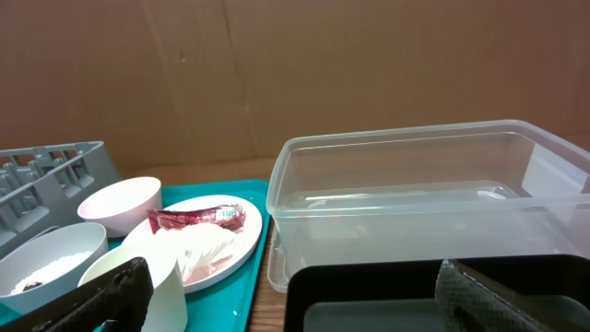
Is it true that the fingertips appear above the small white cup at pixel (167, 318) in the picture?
Yes.

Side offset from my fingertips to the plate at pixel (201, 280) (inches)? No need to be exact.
Roughly 4 in left.

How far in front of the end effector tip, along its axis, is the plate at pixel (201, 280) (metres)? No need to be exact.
Roughly 0.17 m ahead of the tips.

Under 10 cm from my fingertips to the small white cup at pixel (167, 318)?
No.

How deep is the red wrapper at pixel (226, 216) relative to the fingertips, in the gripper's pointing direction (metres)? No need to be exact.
0.29 m from the fingertips.

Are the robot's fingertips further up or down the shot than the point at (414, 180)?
The robot's fingertips are further down in the shot.

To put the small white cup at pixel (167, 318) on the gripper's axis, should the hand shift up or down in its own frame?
Move down.

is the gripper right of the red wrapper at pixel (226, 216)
Yes.

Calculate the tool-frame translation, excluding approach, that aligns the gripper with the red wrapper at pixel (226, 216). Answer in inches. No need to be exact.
You'd move 4 in left and 7 in down.

